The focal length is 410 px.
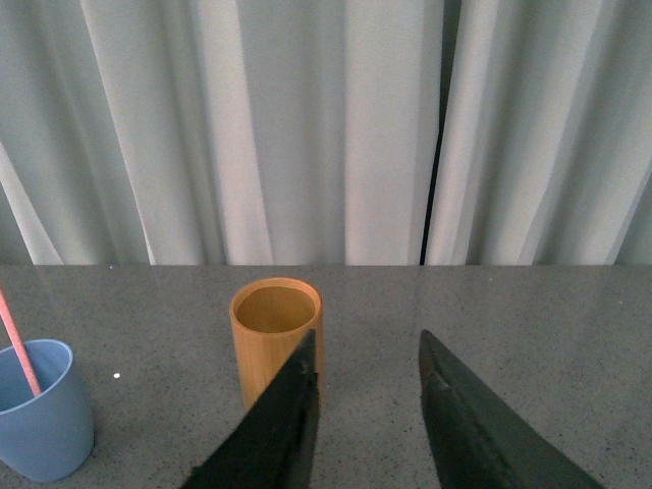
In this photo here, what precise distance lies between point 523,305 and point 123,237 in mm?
641

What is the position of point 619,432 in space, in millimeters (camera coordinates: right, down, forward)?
(283, 177, 388)

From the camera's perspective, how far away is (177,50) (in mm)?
518

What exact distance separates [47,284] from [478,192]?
0.66m

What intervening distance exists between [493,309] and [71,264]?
654mm

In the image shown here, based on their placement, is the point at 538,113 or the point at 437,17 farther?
the point at 538,113

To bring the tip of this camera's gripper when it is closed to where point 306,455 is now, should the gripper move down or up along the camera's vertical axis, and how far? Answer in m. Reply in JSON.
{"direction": "down", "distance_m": 0.021}

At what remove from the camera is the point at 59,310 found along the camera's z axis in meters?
0.55

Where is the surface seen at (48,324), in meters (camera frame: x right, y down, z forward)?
(-0.365, 0.098, 0.527)

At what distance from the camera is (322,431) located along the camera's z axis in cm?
38.9

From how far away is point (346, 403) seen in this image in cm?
41.7

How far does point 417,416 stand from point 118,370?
13.09 inches

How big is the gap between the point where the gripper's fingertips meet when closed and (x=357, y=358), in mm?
387

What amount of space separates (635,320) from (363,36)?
1.667ft

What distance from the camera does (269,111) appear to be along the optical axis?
520 mm

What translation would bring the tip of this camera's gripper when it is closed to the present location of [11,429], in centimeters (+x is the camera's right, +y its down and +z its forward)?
(-23.4, 10.7, 18.8)

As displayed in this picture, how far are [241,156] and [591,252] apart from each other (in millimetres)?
570

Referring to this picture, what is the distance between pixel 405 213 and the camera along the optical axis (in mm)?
601

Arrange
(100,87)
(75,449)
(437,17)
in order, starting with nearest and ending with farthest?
(75,449), (437,17), (100,87)

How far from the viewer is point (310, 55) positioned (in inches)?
20.09

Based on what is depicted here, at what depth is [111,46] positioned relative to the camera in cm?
47.5

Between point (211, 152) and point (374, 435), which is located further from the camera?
point (211, 152)

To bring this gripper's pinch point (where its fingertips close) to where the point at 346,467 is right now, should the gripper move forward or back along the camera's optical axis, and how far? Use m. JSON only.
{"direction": "forward", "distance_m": 0.258}

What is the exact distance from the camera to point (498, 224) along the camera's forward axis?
63.6 centimetres

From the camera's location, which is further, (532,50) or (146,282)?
(146,282)

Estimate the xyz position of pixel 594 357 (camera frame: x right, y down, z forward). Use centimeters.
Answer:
(31.6, 12.7, 47.4)

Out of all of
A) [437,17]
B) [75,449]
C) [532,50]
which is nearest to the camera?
[75,449]
